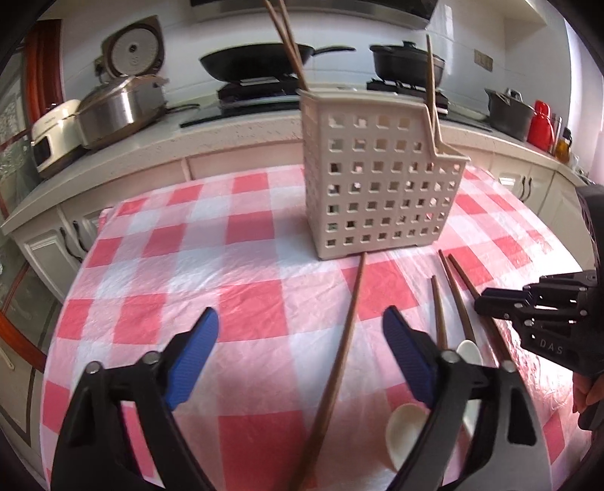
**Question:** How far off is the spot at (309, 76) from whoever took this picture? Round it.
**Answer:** 74 centimeters.

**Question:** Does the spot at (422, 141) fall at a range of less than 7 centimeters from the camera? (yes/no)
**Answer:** No.

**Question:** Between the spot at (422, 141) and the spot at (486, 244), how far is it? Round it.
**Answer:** 19 centimeters.

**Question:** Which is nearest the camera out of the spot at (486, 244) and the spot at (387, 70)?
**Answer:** The spot at (486, 244).

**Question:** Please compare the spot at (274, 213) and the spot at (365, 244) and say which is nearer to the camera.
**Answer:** The spot at (365, 244).

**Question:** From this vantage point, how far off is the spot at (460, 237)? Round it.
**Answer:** 25 centimeters.

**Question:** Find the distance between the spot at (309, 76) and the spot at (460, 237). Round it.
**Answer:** 85 centimeters.

